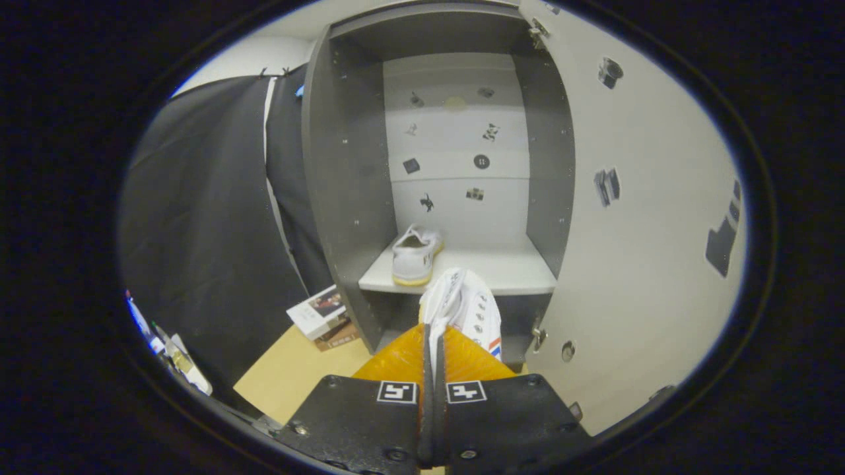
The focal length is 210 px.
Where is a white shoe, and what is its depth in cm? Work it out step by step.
Location: (418, 246)
Edge pixels: (392, 248), (432, 263)
Size in the image = sqrt((432 - 392)**2 + (263 - 248)**2) = 43 px
Physical size ~ 7.6 cm
Depth = focal length * physical size / size in the image = 210 * 7.6 / 43 = 37.1 cm
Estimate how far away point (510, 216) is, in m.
0.521
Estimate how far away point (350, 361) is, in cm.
49.1
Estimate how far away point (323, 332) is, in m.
0.507
